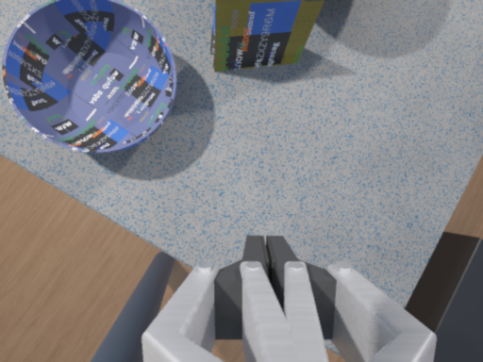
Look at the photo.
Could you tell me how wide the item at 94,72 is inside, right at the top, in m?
0.11m
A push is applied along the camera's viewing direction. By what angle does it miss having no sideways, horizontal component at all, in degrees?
10 deg
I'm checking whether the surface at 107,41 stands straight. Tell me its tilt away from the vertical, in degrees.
53 deg
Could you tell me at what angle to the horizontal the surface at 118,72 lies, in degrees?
0 deg
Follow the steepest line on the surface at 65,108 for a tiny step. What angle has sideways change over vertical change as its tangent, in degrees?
57 deg
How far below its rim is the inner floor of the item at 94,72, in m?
0.03m
